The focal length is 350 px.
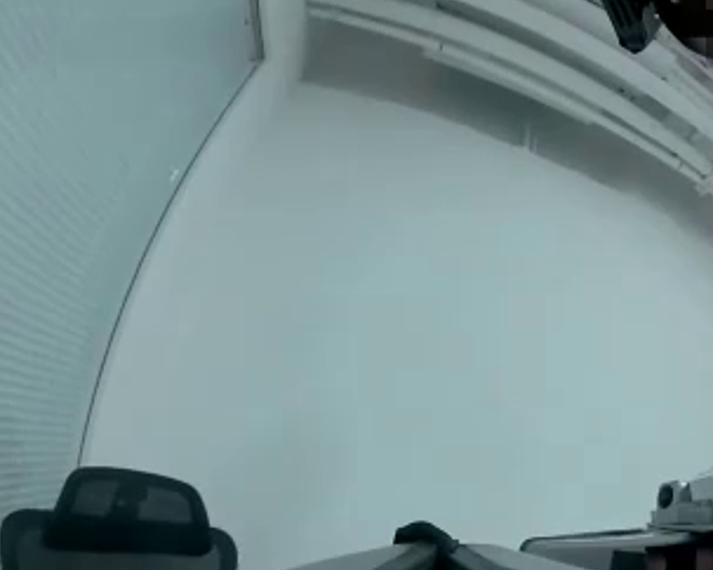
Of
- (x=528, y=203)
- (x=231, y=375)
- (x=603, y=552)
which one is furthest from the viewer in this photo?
(x=528, y=203)

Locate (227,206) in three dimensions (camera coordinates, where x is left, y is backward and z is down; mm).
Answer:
(481, -1356, -299)

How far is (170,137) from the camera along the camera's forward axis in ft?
3.179

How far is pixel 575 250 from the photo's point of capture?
1386 millimetres

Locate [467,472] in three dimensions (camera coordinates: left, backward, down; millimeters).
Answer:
(-346, -1000, 603)

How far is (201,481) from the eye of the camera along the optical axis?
37.89 inches

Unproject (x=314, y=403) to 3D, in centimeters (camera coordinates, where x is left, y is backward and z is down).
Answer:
(14.1, -107.9, 36.5)

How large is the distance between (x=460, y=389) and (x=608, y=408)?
645 mm

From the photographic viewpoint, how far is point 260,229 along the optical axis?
132.1cm

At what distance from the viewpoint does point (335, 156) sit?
4.864 ft

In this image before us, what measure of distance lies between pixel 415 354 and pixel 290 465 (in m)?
0.537

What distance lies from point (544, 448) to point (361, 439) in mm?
657

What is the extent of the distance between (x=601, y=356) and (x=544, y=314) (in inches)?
12.13

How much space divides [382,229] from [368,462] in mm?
829

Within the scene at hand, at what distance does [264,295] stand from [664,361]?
5.588 feet

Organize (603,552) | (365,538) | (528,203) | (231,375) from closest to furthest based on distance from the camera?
1. (603,552)
2. (365,538)
3. (231,375)
4. (528,203)

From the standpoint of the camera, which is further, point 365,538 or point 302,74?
point 302,74

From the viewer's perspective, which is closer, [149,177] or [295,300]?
[149,177]

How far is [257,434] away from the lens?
1.033 metres

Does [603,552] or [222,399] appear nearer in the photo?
[603,552]

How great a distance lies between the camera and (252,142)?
1448mm

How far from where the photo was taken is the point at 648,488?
37.84 inches

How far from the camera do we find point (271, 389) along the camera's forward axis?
1.093 m
